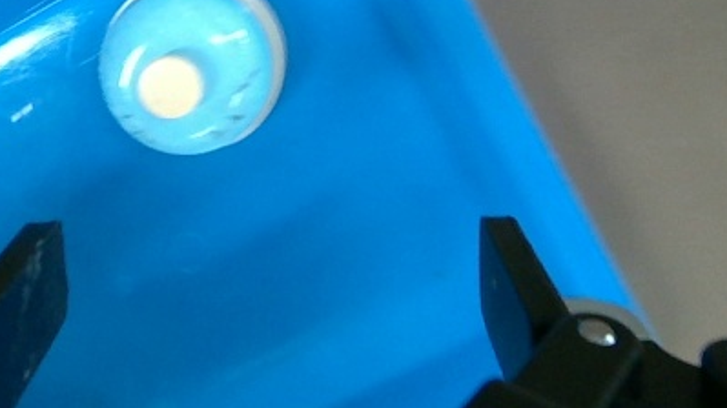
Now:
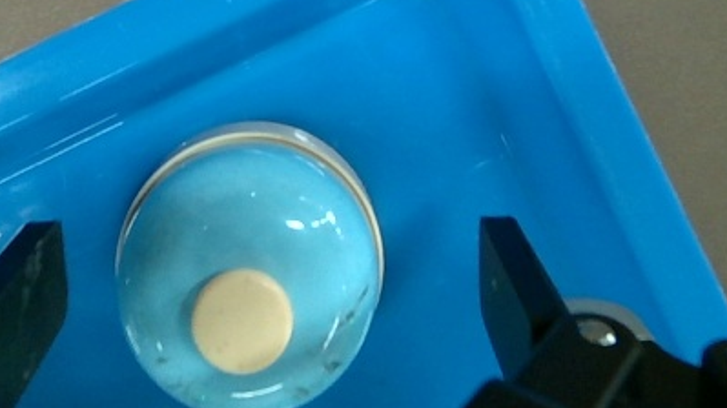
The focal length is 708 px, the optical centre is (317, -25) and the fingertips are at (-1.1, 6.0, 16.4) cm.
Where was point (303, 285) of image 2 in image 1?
[213, 68]
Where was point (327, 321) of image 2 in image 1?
[228, 89]
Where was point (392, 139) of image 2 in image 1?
out of view
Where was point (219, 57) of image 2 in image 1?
out of view
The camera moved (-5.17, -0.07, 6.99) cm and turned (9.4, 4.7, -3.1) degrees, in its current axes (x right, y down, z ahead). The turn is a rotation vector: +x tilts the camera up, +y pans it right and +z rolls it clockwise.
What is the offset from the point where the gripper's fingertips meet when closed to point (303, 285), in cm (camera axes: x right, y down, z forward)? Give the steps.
Same point in image 1: (213, 68)
Lens distortion: small
Without the rotation = (213, 68) rotated by (-9.4, -4.7, 3.1) degrees = (139, 185)
Parallax in x = 139 - 303 = -164 px
Pixels from centre = 139 - 317 = -178 px
Depth = (focal length × move right - pixels from centre × move ahead) / parallax = (708 × (-5.17) - (-178) × 6.99) / (-164) = (-3660.36 - (-1244.22)) / (-164) = -2416.14 / (-164) = 14.7 cm
Right of the camera = (x - centre x) × depth / focal length = (303 - 317) × 14.7 / 708 = -0.3 cm
Down from the camera = (y - centre y) × depth / focal length = (285 - (-25)) × 14.7 / 708 = 6.4 cm
From the fingertips = (right, down, depth) - fingertips = (-0.3, 6.4, 14.7) - (-1.1, 6.0, 16.4) = (0.8, 0.4, -1.7) cm
Between the fingers? yes
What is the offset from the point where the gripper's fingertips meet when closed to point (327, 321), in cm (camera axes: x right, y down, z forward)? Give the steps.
Same point in image 1: (228, 89)
Lens distortion: small
Without the rotation = (228, 89) rotated by (-9.4, -4.7, 3.1) degrees = (154, 208)
Parallax in x = 154 - 327 = -173 px
Pixels from centre = 154 - 317 = -163 px
Depth = (focal length × move right - pixels from centre × move ahead) / parallax = (708 × (-5.17) - (-163) × 6.99) / (-173) = (-3660.36 - (-1139.37)) / (-173) = -2520.99 / (-173) = 14.6 cm
Right of the camera = (x - centre x) × depth / focal length = (327 - 317) × 14.6 / 708 = 0.2 cm
Down from the camera = (y - centre y) × depth / focal length = (321 - (-25)) × 14.6 / 708 = 7.1 cm
From the fingertips = (right, down, depth) - fingertips = (0.2, 7.1, 14.6) - (-1.1, 6.0, 16.4) = (1.3, 1.1, -1.8) cm
Between the fingers? maybe
